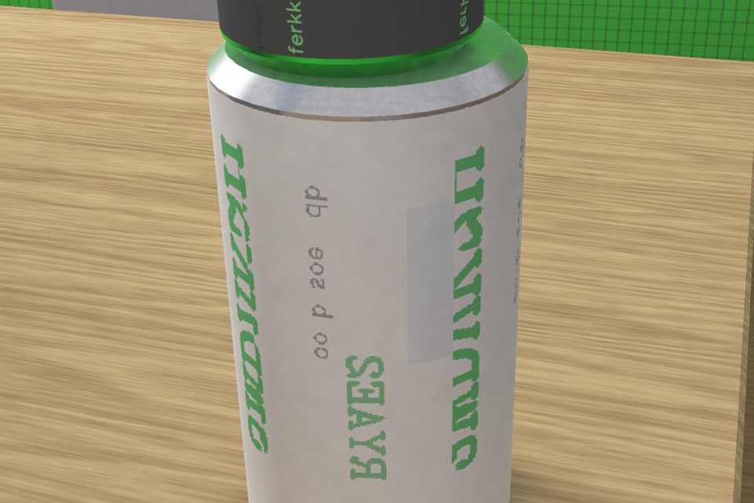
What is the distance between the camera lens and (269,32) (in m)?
0.20

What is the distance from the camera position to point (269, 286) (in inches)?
8.97

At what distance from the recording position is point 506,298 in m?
0.24

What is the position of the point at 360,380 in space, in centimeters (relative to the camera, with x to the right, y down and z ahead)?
(-0.3, 2.6, 23.0)

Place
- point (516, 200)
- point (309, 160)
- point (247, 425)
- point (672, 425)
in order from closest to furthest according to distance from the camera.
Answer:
point (309, 160) → point (516, 200) → point (247, 425) → point (672, 425)

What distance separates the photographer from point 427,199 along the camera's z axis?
0.698ft

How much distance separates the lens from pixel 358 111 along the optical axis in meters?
0.20

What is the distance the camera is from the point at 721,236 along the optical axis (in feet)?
1.35

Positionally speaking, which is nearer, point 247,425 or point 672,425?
point 247,425

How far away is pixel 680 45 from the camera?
2.92 metres

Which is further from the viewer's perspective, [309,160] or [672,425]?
[672,425]

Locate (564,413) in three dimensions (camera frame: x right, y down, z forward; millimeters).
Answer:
(53, 46, 319)

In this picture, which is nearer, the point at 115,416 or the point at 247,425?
the point at 247,425

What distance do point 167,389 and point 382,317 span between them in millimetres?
130

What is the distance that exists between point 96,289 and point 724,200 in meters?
0.24

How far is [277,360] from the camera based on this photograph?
23.6cm

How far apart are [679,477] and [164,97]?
34.4 cm

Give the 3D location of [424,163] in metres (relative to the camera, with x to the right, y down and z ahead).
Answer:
(0.009, -0.016, 0.209)

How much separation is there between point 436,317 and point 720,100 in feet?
1.15

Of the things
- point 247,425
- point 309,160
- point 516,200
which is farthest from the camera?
point 247,425

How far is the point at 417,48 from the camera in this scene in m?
0.21

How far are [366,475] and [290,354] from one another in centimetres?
3.2

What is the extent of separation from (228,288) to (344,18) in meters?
0.07
